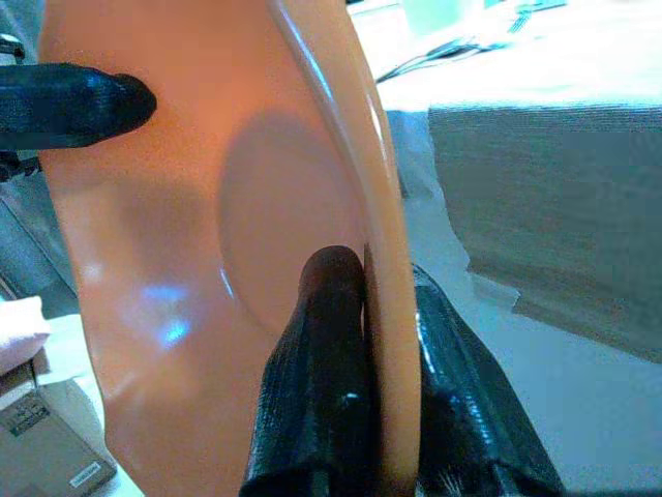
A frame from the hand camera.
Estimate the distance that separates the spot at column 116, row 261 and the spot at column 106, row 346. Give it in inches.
1.6 in
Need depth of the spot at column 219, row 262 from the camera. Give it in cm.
17.8 cm
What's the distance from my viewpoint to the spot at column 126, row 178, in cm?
17.2 cm
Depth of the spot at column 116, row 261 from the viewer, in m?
0.188 m
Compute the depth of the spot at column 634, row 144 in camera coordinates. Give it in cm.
21.6 cm
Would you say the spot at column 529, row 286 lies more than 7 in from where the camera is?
yep
